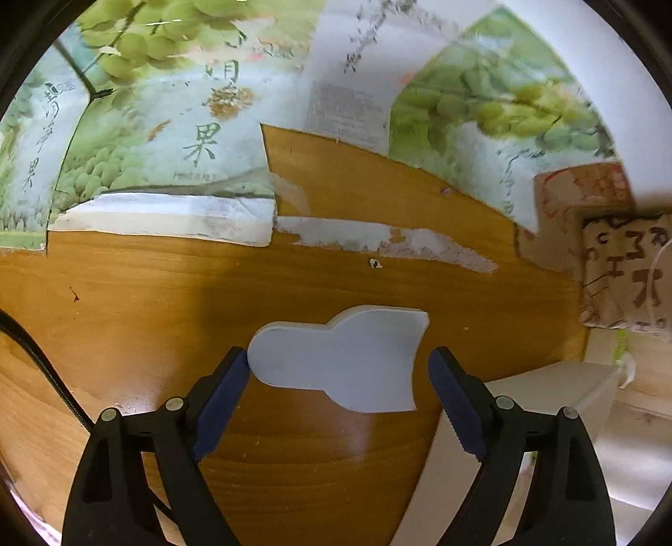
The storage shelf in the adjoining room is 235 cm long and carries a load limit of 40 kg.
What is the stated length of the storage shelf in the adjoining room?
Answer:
235 cm
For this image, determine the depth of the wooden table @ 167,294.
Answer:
4.3 inches.
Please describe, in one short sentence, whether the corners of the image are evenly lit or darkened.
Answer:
The corners of the image are darkened, with a rounded black border.
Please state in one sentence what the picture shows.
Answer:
The picture shows two dark gripper fingers on either side of a flat, pale object on a wooden surface, with sheets printed with green fruit and East Asian characters nearby.
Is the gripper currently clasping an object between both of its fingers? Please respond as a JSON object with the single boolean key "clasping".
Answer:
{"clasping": false}
